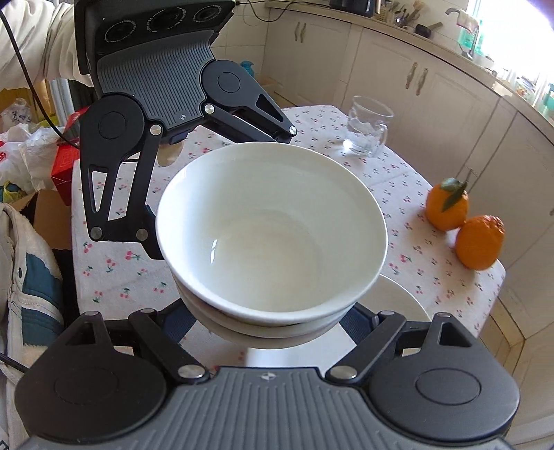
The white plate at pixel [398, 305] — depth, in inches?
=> Approx. 8.3 inches
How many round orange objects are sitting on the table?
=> There are two round orange objects on the table.
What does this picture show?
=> A black gripper holds a white bowl above a white plate on a table with a flower-patterned cloth, with two round orange objects and a glass mug nearby and white kitchen cabinets behind.
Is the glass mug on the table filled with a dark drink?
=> No, the glass mug is clear and has no dark drink in it.
